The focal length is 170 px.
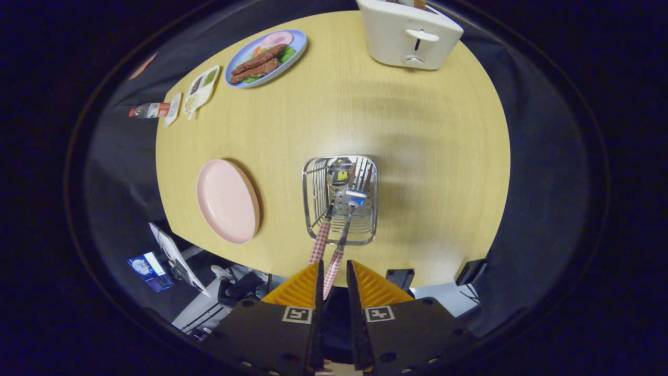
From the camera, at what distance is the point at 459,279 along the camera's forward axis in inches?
10.04

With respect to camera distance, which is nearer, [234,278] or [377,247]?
[377,247]

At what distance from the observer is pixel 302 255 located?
328 mm

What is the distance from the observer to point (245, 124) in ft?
0.894

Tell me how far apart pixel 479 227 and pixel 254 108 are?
1.714ft

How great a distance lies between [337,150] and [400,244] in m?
0.217

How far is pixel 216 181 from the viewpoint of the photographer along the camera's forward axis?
309 millimetres

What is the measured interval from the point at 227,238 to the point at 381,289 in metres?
0.387

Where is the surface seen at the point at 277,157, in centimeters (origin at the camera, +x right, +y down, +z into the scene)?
(-10.8, -6.9, 28.0)

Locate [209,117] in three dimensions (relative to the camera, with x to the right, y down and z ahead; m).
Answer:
(-0.324, -0.210, 0.282)

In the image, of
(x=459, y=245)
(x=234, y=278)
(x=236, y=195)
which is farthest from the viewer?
(x=234, y=278)

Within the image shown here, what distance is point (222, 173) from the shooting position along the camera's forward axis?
299 mm

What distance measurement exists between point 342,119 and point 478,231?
0.353 metres

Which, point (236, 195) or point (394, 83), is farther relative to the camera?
point (236, 195)

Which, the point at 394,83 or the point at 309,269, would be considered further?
the point at 394,83

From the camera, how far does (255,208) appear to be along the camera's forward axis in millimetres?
290

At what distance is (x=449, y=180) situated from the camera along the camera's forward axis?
0.766 feet

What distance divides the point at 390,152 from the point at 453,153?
11.2 cm

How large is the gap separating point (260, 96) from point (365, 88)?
7.87 inches

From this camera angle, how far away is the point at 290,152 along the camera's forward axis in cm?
27.3

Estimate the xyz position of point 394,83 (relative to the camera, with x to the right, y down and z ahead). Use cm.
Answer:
(9.2, -20.2, 20.9)

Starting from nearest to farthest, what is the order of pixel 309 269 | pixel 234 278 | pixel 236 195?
pixel 309 269, pixel 236 195, pixel 234 278

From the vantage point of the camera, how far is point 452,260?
26.3 centimetres
